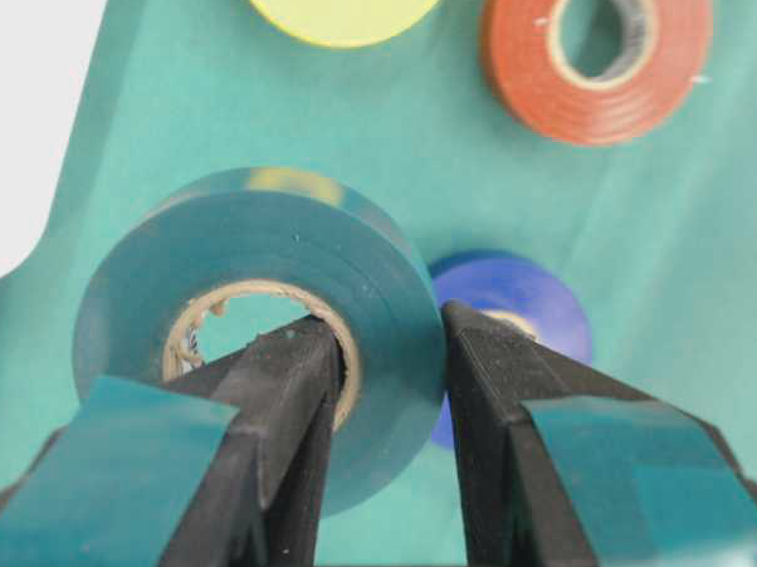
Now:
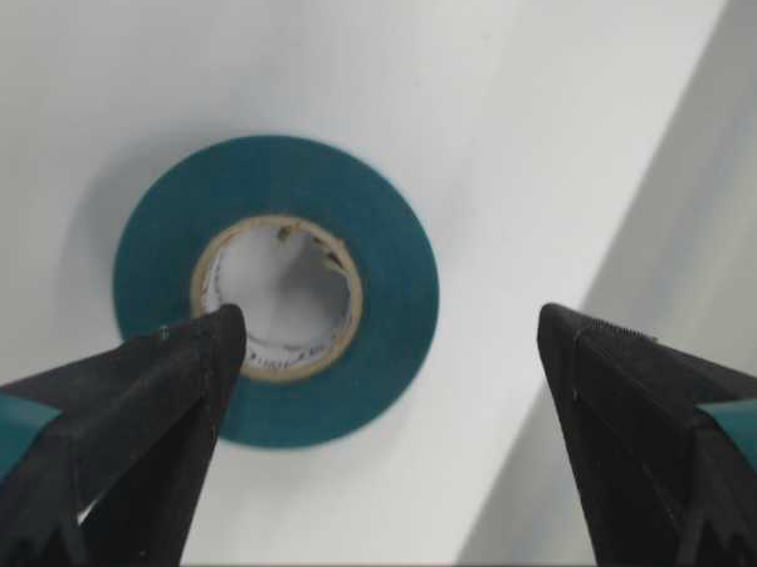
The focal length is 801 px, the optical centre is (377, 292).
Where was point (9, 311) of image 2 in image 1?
out of view
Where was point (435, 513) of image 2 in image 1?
out of view
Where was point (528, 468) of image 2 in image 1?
out of view
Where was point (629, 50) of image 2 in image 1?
out of view
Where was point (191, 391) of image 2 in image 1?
on the gripper
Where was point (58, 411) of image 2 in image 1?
on the gripper
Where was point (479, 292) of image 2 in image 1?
out of view
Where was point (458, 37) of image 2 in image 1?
out of view
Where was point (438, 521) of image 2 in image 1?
out of view
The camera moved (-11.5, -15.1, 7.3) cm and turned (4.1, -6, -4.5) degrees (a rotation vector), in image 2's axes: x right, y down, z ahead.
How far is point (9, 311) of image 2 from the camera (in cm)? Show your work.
Same point in image 1: out of view, so can't triangulate
Depth ~ 19.0 cm
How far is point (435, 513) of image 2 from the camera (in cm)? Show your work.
Same point in image 1: out of view, so can't triangulate
Depth ~ 20.6 cm
